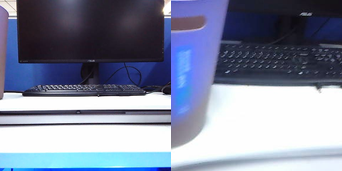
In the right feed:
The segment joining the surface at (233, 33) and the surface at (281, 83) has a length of 27.3 cm.
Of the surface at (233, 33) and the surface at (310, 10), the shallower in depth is the surface at (310, 10).
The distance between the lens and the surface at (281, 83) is 65.1 cm.
